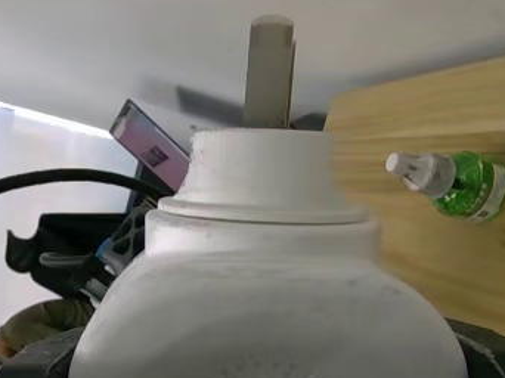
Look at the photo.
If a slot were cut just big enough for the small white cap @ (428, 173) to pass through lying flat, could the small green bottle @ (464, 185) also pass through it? No.
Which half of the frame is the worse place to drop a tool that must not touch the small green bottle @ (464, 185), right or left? Right.
